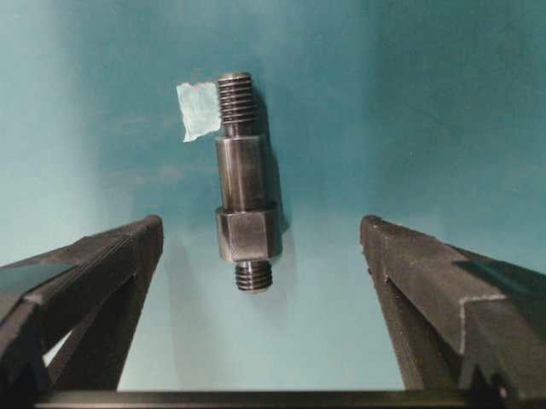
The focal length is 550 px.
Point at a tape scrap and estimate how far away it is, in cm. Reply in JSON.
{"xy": [198, 110], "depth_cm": 17.3}
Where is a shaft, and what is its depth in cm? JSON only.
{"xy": [243, 182], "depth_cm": 16.6}
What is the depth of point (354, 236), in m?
0.18
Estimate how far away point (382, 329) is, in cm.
19.4
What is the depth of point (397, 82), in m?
0.17
